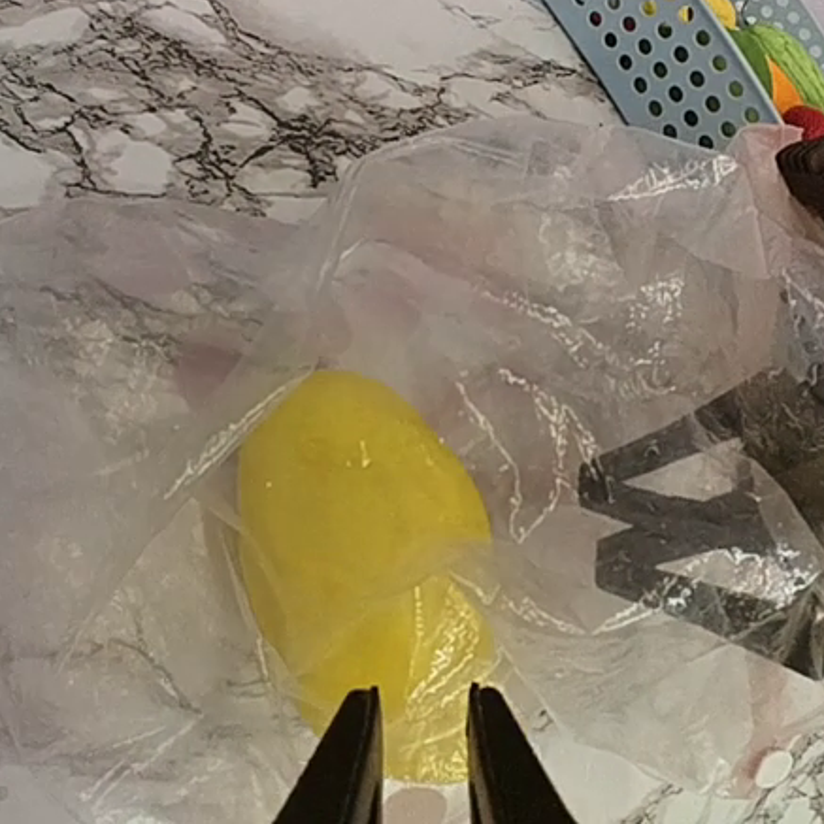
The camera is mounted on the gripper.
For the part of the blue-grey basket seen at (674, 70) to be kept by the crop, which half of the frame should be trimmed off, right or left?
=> left
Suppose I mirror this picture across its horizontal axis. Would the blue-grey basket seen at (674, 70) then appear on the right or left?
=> right
